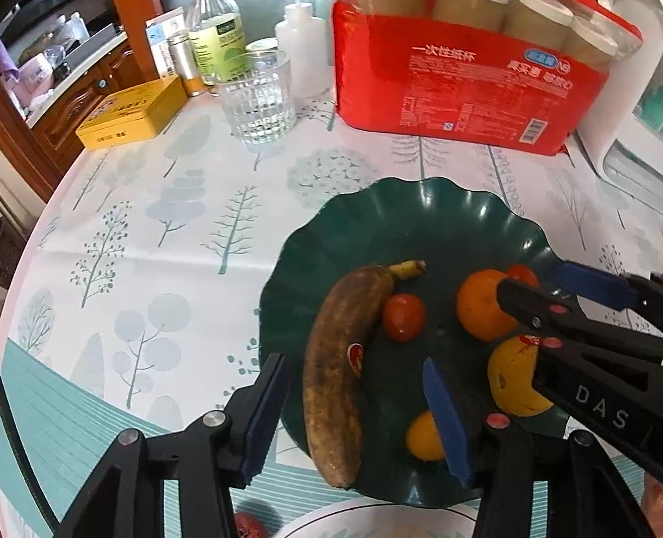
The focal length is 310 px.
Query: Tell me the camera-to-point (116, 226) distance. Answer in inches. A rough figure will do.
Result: 11 inches
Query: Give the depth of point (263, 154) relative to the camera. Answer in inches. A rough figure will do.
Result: 12 inches
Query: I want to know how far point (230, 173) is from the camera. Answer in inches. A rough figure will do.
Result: 12 inches
